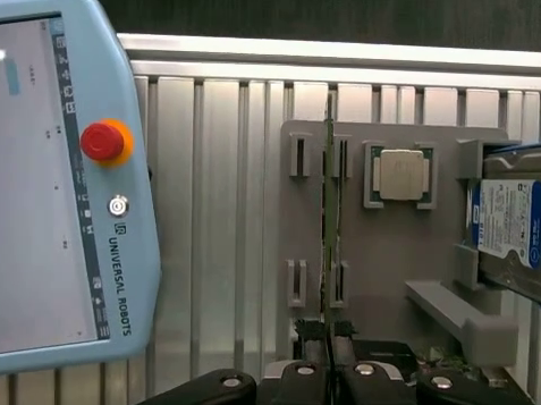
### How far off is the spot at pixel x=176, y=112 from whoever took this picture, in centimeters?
40.2cm

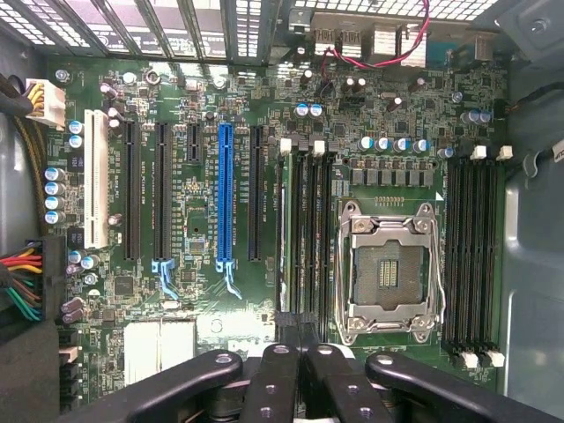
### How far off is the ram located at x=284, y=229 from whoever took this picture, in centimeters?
23.2cm

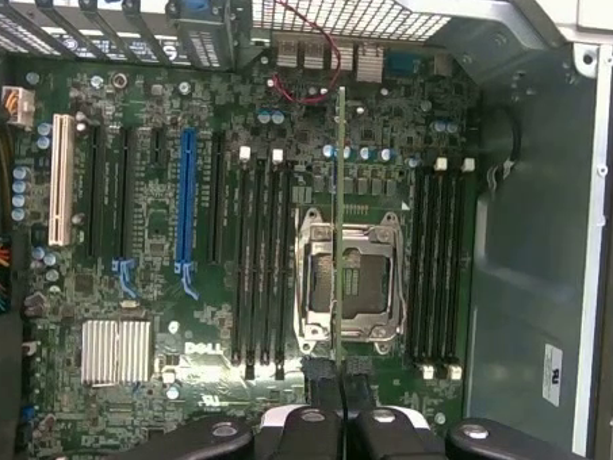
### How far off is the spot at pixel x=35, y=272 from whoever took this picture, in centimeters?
36.0cm

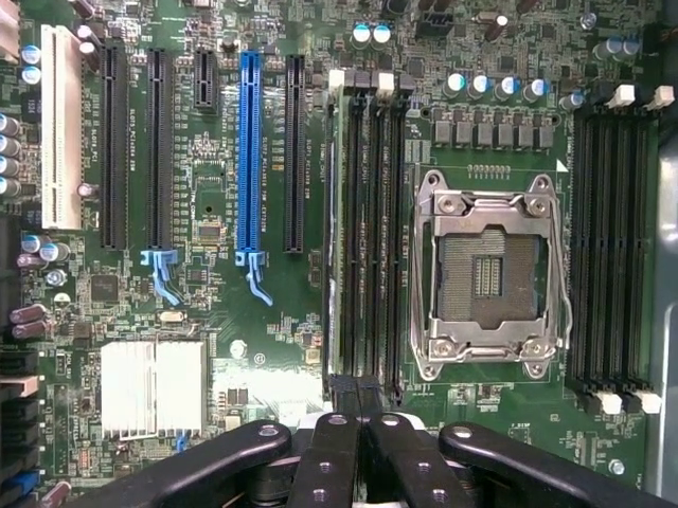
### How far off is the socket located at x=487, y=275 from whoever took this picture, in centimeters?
20.6cm

